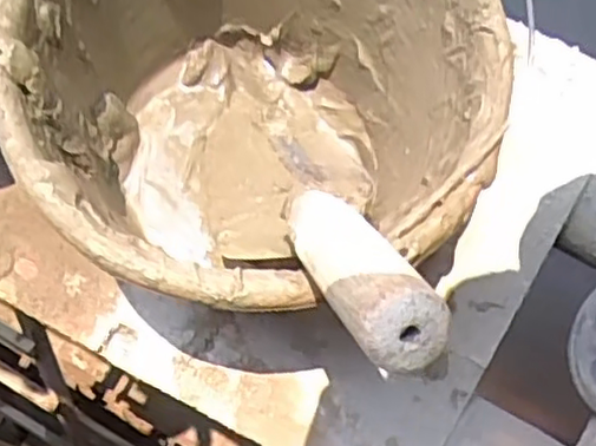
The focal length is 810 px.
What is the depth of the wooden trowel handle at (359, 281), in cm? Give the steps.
Endpoints: (289, 205), (436, 362)
Actual size ≈ 8.5 cm
Apparent size = √((436 - 289)² + (362 - 205)²) = 215 px
Depth = focal length × actual size / apparent size = 810 × 8.5 / 215 = 32.0 cm
